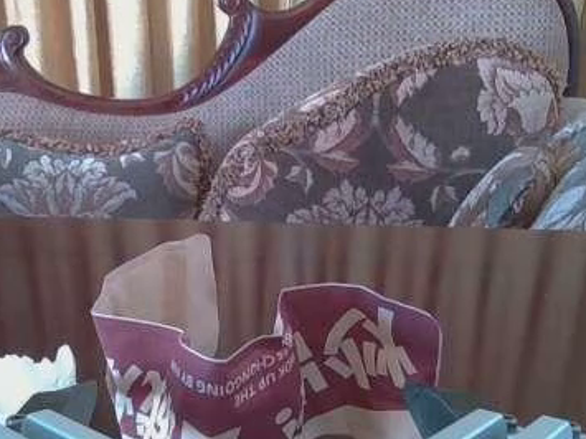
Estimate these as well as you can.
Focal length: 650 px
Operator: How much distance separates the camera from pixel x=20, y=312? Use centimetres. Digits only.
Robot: 34.0
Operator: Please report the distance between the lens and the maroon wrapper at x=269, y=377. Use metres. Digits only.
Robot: 0.199
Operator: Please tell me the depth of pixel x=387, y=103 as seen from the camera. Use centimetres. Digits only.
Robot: 136.0
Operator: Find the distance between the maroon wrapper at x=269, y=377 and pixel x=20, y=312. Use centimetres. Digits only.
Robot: 20.0
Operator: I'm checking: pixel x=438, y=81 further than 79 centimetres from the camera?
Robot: yes
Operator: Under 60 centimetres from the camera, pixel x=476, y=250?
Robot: yes
